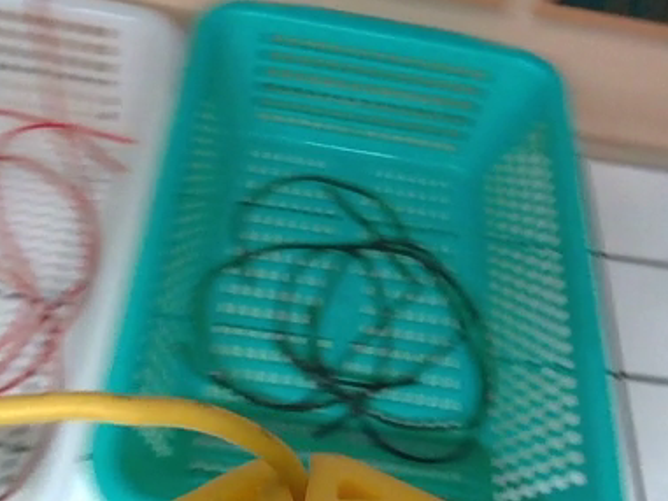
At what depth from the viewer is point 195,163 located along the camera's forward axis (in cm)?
43.6

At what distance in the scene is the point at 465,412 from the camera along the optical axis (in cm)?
46.3

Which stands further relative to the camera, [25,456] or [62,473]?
[25,456]

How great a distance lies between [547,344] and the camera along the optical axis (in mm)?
430

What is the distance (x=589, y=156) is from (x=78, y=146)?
0.440 metres

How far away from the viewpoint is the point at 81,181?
498 mm

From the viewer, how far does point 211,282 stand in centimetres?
47.5

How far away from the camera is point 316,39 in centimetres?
48.7

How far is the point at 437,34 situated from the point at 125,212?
0.850 ft

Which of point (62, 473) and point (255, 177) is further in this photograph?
point (255, 177)

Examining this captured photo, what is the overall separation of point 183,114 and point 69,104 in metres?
0.146

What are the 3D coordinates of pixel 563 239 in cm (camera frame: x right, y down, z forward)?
(14.2, -0.7, 44.0)

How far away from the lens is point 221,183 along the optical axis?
19.91 inches

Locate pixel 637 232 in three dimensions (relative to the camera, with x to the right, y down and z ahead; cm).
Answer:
(24.9, -1.5, 58.7)

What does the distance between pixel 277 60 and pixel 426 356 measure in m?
0.236

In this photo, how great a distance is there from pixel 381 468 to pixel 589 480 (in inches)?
4.95

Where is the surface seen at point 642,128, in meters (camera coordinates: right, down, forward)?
(0.274, -0.109, 0.635)

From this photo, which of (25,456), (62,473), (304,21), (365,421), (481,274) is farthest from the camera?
(481,274)

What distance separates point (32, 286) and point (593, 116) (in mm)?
485

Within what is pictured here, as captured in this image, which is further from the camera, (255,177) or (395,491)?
(255,177)

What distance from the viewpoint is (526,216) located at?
19.27 inches

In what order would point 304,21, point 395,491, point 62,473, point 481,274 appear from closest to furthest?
point 395,491
point 62,473
point 304,21
point 481,274

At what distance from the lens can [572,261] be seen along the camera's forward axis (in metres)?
0.425
